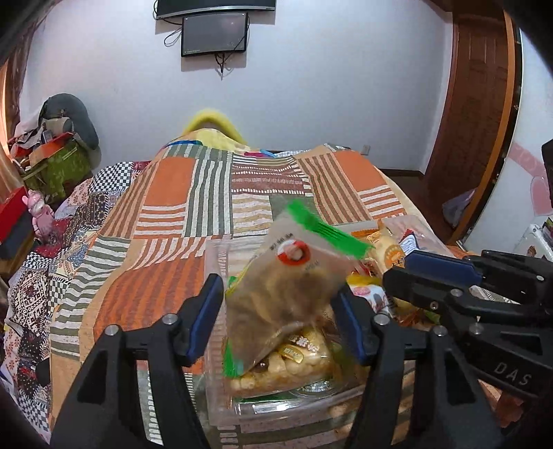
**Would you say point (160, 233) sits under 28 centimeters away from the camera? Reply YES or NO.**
NO

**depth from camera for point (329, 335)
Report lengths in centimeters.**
11.5 centimeters

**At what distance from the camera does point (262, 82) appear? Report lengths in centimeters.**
115.2 centimeters

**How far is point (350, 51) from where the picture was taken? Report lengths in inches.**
42.0 inches

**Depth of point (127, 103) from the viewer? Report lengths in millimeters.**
971 millimeters

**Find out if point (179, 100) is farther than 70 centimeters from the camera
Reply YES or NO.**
YES

